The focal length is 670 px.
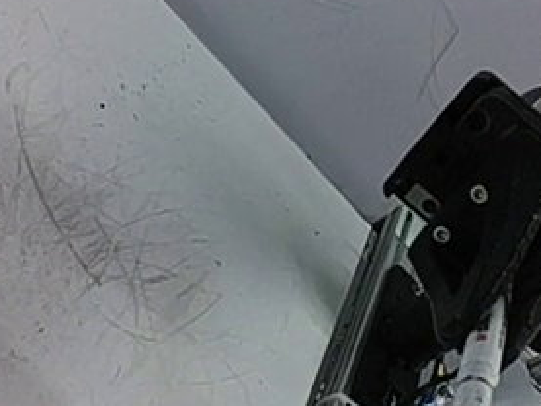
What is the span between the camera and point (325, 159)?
2.495 feet

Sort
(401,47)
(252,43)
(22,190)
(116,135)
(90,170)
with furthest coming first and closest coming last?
(252,43)
(401,47)
(116,135)
(90,170)
(22,190)

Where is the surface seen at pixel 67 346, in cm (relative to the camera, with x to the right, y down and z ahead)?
(-13.6, 9.5, 42.4)

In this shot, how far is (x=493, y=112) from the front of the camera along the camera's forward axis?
0.222 metres

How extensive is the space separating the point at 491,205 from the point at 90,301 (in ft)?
1.072

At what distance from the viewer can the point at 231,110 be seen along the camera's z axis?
2.261 feet

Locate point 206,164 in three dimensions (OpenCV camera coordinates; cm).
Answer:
(-6.0, -3.5, 61.7)

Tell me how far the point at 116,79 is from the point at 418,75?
314 millimetres

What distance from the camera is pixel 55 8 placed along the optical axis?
575mm

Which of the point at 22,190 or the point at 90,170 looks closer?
the point at 22,190

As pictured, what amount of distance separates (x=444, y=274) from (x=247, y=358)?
343 mm

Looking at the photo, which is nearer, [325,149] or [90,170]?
[90,170]

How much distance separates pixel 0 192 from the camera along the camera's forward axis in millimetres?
445

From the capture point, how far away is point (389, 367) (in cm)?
61.0

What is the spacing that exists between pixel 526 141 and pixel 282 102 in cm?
54.4

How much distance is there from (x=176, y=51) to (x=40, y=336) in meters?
0.359

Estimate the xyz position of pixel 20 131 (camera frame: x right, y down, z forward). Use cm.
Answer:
(-19.2, -5.1, 48.4)

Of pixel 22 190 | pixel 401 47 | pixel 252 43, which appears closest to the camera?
pixel 22 190

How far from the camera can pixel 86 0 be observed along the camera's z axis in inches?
24.00

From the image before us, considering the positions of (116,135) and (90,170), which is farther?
(116,135)

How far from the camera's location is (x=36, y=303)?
0.423 metres

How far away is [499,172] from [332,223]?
0.500 meters

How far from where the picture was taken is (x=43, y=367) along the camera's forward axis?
40.3cm
